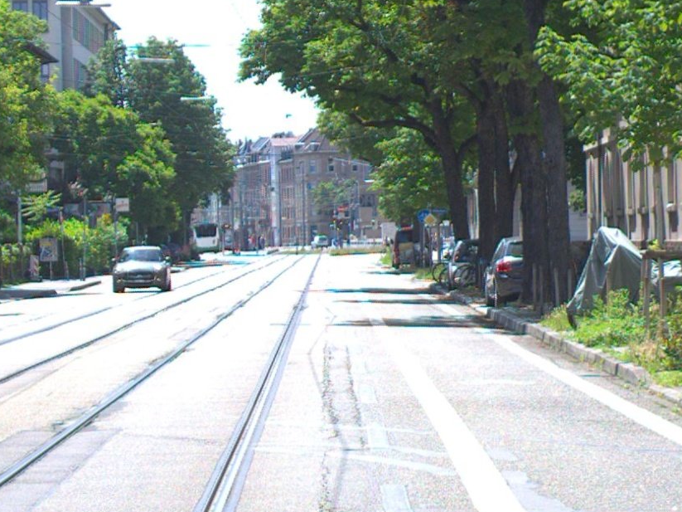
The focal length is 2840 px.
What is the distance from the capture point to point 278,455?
61.3 feet

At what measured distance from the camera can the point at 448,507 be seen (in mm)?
14960

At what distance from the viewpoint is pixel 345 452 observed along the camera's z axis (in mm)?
18780

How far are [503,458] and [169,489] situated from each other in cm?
286

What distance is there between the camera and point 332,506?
15.1 meters

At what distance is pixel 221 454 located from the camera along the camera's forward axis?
61.6 feet

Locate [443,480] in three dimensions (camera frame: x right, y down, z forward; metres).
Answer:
(0.60, 1.30, 16.63)

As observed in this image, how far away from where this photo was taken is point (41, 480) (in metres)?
17.0

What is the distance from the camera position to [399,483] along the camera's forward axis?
1645 cm

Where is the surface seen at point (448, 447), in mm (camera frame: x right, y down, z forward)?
(717, 1266, 18906)

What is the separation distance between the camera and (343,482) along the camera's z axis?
1657 centimetres

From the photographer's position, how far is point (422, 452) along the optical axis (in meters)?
18.7

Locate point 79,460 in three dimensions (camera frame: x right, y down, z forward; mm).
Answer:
(-1687, 1311, 18319)
